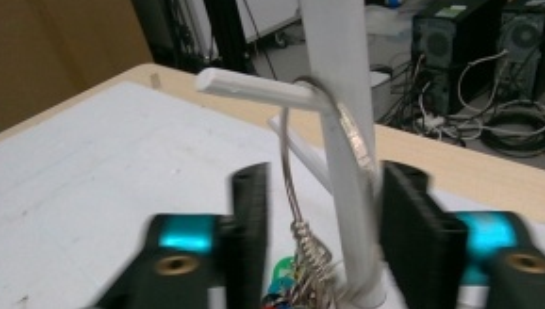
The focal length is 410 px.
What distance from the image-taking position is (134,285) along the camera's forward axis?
0.211 ft

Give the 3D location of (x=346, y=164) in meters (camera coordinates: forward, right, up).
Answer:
(0.157, 0.028, -0.004)

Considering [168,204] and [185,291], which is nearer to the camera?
[185,291]

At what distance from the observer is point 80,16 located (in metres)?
1.754

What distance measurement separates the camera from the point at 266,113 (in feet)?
1.551

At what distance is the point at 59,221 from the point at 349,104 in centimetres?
31.0

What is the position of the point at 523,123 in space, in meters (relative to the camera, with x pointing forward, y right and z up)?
(1.516, 0.939, 0.116)

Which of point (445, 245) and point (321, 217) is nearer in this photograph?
point (445, 245)

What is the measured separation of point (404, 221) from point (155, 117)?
433 millimetres

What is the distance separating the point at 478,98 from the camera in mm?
1645

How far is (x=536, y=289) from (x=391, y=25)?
101.66 inches

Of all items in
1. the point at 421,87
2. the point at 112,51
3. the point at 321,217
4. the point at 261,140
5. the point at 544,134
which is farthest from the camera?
the point at 112,51

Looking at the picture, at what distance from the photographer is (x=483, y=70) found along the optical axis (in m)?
1.582

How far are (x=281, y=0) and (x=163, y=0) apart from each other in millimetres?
1267

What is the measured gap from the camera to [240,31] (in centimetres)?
141.6

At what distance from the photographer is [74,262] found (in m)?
0.307

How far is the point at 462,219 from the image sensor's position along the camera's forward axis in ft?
0.267

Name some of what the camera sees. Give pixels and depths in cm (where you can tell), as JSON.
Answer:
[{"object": "ring wire", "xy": [289, 183]}, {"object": "post", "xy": [336, 70], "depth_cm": 13.6}]
